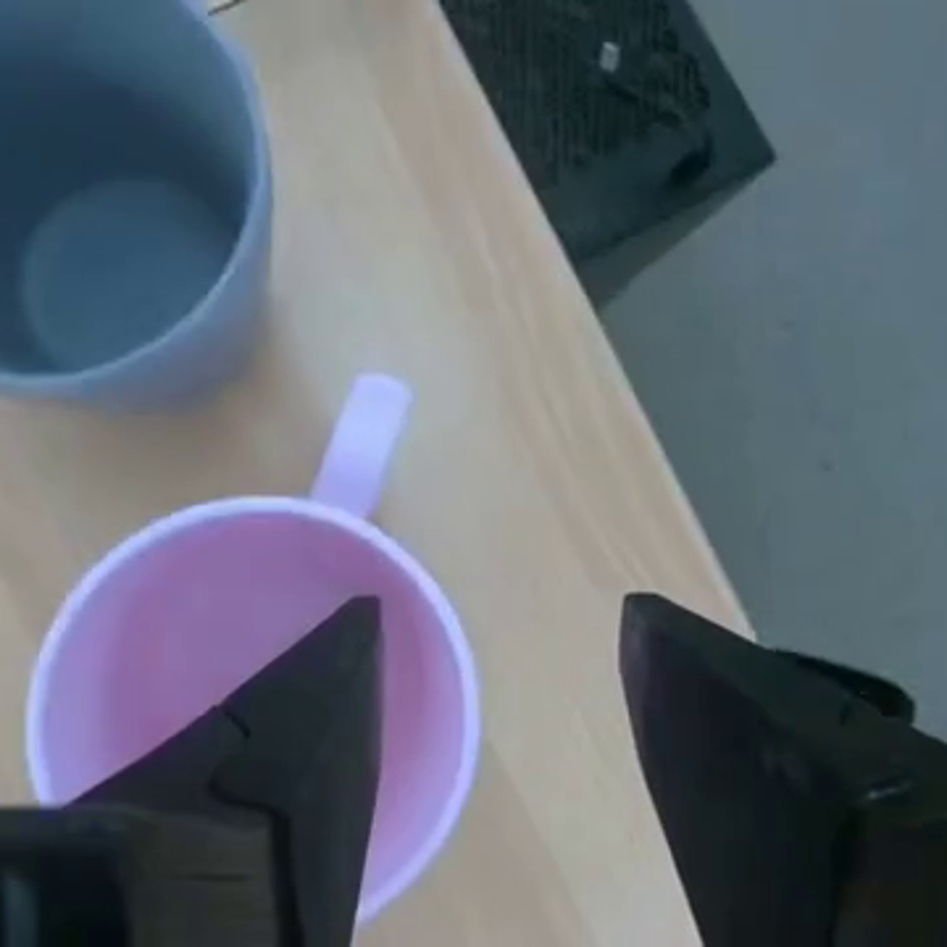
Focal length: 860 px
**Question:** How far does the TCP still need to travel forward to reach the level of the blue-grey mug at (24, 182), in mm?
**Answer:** 139

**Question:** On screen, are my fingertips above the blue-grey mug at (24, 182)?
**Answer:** no

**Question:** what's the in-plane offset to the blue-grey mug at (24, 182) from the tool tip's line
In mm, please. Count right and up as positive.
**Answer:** -115, 50

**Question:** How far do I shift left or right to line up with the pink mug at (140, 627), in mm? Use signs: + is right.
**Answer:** -72

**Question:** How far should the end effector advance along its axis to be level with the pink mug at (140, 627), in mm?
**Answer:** 68

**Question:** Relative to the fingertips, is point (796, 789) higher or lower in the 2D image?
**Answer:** lower

